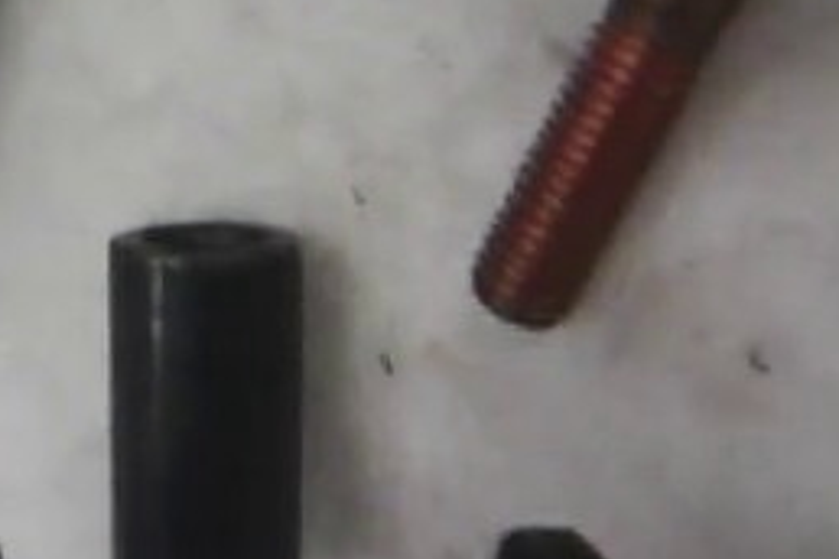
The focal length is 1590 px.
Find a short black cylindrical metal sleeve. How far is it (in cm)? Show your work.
Position in the image: (203, 290)
Opposite edges: (112, 424), (300, 424)
Size in the image = 300 − 112 = 188 px
Actual size ≈ 1.7 cm
Distance from the camera = focal length × actual size / size in the image = 1590 × 1.7 / 188 = 14.4 cm
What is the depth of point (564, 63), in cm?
13.7
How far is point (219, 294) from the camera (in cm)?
13.7
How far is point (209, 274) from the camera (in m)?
0.137
